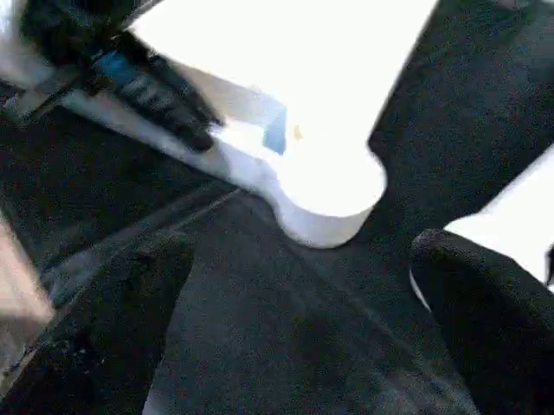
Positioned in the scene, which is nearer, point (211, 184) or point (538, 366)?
point (538, 366)

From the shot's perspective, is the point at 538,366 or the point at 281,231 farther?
the point at 281,231

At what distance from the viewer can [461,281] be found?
76 millimetres

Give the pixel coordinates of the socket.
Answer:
(329, 198)

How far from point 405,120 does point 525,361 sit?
0.31 m

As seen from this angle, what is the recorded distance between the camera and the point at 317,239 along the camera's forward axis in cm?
22.9

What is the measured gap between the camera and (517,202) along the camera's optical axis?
0.21 metres

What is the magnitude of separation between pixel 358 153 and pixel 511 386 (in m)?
0.19

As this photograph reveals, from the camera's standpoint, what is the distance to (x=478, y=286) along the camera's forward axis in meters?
0.07

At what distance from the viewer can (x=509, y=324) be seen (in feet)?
0.21

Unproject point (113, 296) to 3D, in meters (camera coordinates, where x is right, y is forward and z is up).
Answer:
(-0.031, 0.064, -0.016)

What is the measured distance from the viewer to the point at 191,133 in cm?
22.3

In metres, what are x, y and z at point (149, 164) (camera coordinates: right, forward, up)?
(-0.099, 0.265, 0.035)

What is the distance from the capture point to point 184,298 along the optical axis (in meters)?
0.20

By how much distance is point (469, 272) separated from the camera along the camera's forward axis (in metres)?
0.07

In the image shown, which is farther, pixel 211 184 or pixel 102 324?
pixel 211 184
